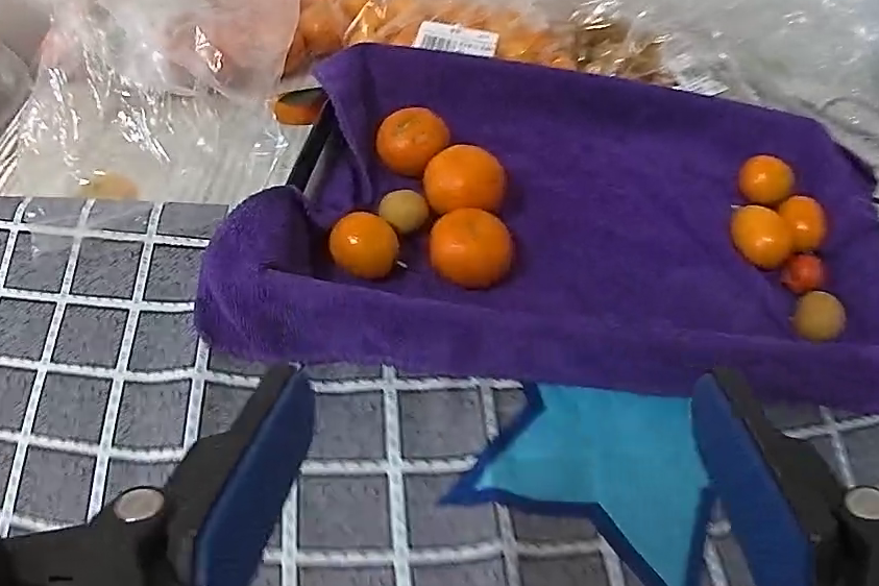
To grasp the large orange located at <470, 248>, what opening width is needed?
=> 0.040 m
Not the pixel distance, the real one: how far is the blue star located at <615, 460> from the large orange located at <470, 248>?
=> 0.116 m
